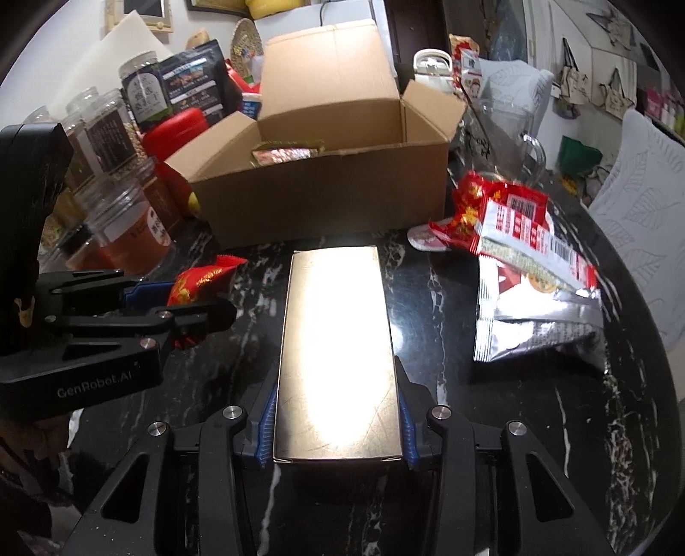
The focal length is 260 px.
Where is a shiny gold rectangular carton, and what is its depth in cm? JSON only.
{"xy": [338, 342], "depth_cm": 10.8}
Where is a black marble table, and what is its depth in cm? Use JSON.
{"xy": [535, 419], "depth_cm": 11.3}
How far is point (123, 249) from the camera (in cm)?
21.5
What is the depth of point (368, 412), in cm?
8.8
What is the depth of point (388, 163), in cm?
18.5
